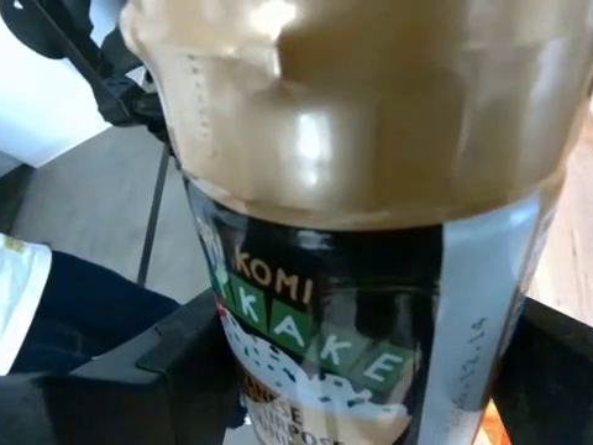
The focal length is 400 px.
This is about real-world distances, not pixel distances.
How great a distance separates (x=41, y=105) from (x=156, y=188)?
1.196 metres

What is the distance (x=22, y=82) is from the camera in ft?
8.248

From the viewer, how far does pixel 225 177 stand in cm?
5.8

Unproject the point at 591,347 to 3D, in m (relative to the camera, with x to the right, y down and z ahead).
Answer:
(0.049, 0.021, 0.063)

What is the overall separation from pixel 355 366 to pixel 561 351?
0.035 m

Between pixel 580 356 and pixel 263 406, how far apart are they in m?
0.056

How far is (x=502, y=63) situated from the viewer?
4.4cm

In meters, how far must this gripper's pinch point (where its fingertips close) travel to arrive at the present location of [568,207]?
0.351

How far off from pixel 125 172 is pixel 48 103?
0.812 metres

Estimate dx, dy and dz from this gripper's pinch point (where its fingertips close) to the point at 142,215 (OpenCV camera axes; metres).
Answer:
(-0.801, -0.053, 1.988)

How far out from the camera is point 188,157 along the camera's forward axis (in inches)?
2.42

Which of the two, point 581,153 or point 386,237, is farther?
point 581,153

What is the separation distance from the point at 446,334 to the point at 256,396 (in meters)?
0.040

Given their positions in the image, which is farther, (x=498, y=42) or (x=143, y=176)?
(x=143, y=176)

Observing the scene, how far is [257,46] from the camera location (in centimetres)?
4.6

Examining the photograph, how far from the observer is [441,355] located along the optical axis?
0.062 metres

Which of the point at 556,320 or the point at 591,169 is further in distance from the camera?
the point at 591,169

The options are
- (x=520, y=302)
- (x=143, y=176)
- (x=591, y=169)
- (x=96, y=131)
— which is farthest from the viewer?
(x=96, y=131)

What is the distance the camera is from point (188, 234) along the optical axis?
71.74 inches

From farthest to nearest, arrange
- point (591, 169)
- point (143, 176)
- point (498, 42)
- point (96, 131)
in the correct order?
1. point (96, 131)
2. point (143, 176)
3. point (591, 169)
4. point (498, 42)

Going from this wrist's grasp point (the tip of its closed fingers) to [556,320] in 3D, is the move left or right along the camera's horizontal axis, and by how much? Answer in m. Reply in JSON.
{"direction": "right", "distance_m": 0.033}

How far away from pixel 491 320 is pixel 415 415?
2.2 cm

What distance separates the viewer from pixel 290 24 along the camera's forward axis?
0.044m

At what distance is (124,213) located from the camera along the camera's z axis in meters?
2.202

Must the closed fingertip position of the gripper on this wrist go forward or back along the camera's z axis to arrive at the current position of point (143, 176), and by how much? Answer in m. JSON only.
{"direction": "forward", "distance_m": 2.139}

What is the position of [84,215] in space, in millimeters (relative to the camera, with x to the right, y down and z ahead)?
(-1259, -40, 2455)

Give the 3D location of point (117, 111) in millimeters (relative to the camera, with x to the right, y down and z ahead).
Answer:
(-267, -166, 616)
